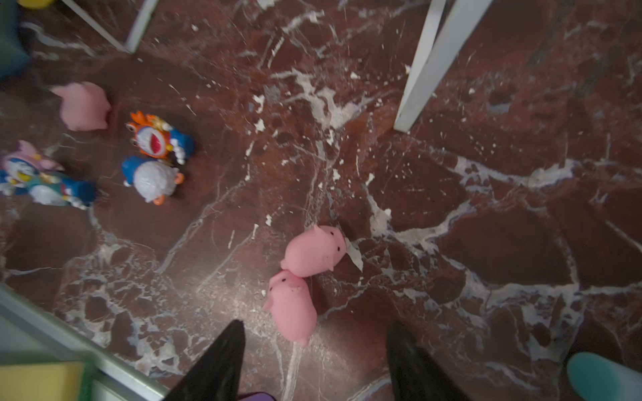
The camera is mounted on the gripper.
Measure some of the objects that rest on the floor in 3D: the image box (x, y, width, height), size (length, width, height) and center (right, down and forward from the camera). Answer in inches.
- blue and white toy: [122, 156, 63, 49]; [1.8, 1.2, 1.1]; [-5.7, -0.7, 7.5] in
- orange and blue toy: [126, 111, 68, 54]; [2.1, 1.2, 1.1]; [-5.4, -1.9, 7.7] in

